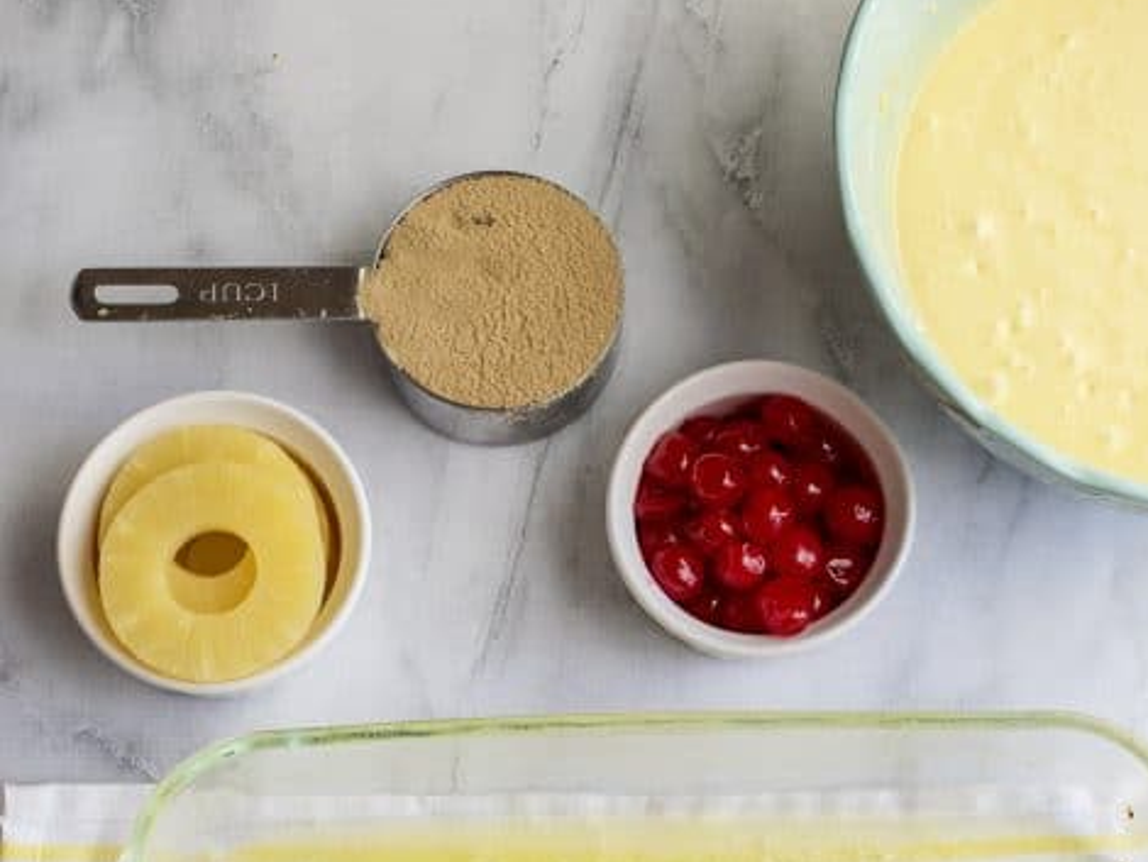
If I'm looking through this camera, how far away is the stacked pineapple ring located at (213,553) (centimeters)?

Roughly 109 centimeters

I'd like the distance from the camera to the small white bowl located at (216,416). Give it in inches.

Roughly 43 inches

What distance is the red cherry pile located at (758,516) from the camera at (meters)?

Roughly 1.07 meters

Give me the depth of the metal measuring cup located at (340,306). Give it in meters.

Roughly 1.09 meters

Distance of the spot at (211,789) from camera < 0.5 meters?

No

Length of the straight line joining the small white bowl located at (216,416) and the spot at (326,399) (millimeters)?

Roughly 46 millimeters

